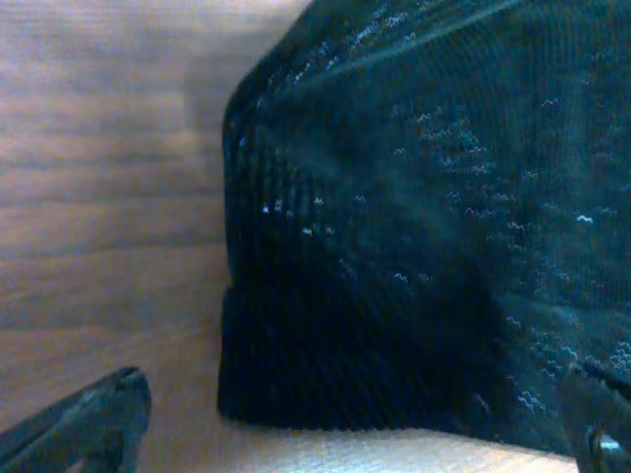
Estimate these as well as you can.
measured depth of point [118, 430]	0.090m
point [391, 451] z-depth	0.122m
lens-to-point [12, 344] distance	0.108m
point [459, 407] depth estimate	0.132m
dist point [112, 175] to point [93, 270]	0.026m
